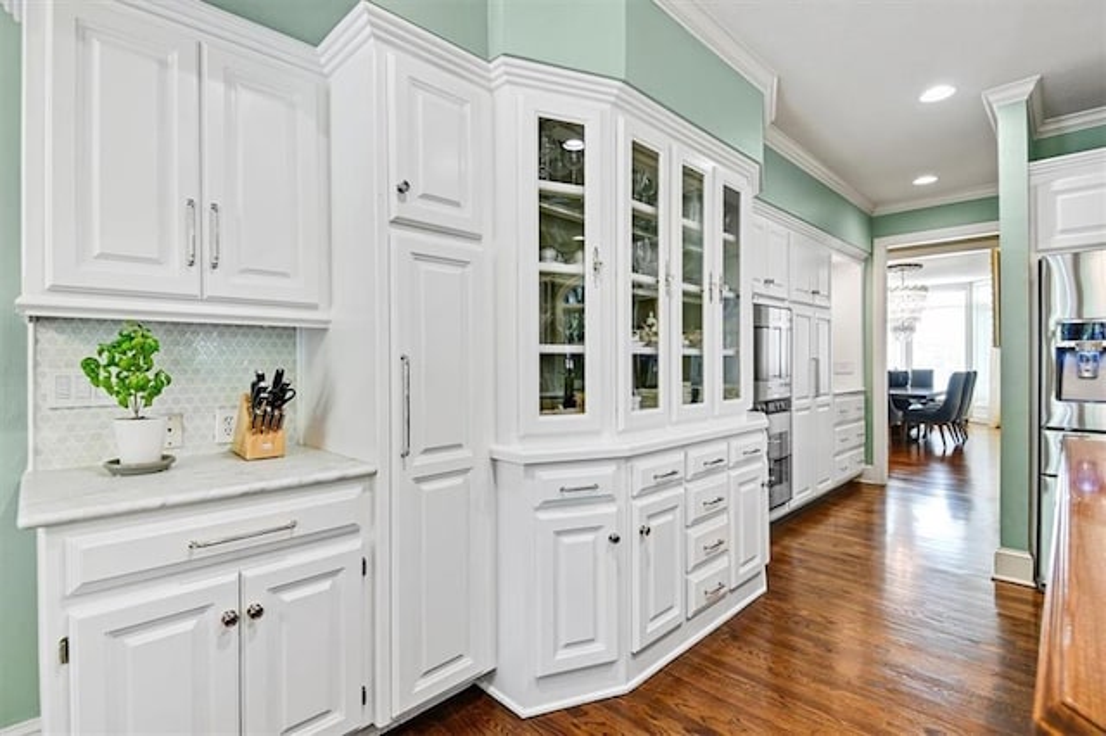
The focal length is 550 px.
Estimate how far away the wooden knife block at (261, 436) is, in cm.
183.4
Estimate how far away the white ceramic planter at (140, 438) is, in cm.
158.3
